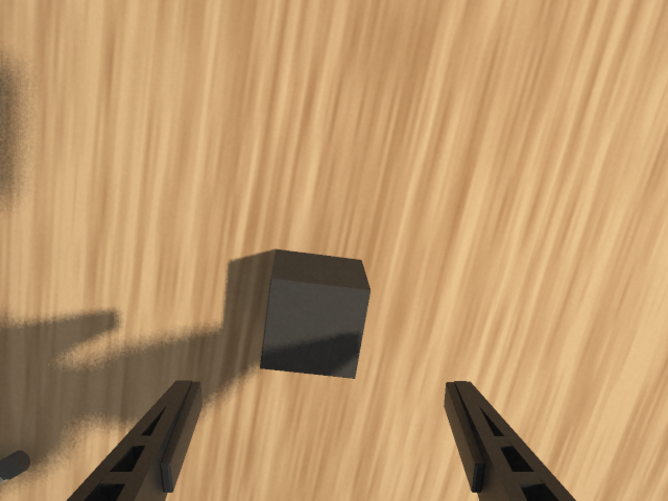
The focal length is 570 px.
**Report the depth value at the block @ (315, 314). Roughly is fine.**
The camera is 19 cm from the block @ (315, 314).

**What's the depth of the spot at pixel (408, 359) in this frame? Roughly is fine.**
I'd say 23 cm.

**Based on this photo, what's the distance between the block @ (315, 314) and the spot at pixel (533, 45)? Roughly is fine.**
Somewhere around 12 cm.

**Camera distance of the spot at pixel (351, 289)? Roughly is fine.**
18 cm or so.

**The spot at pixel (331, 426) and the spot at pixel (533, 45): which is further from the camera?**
Probably the spot at pixel (331, 426).

